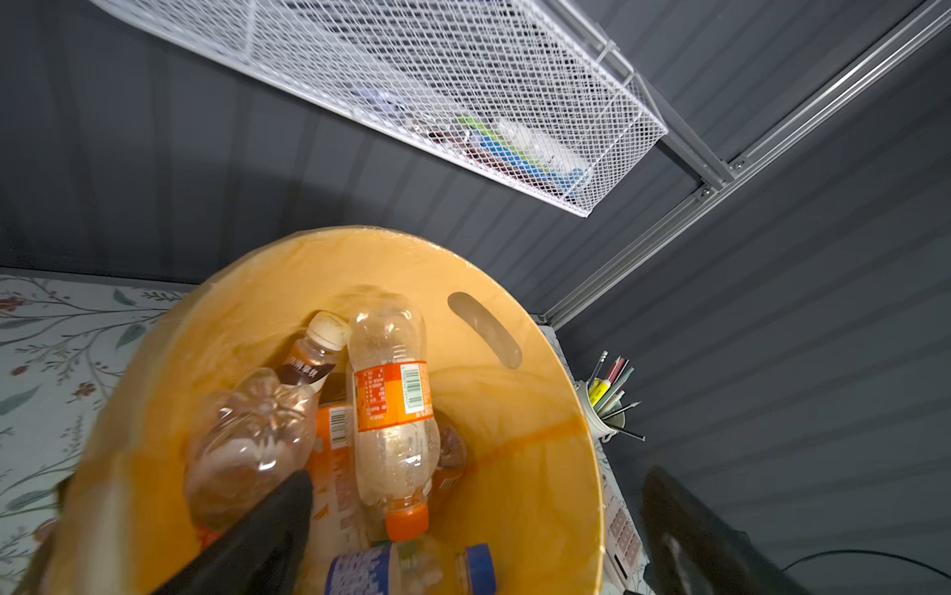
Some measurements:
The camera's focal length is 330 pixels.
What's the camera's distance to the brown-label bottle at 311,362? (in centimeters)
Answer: 25.9
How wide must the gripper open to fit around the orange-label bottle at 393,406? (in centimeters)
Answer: 6.0
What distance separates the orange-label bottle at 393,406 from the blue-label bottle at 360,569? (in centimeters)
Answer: 10.2
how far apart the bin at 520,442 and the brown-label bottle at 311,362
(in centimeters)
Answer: 18.8
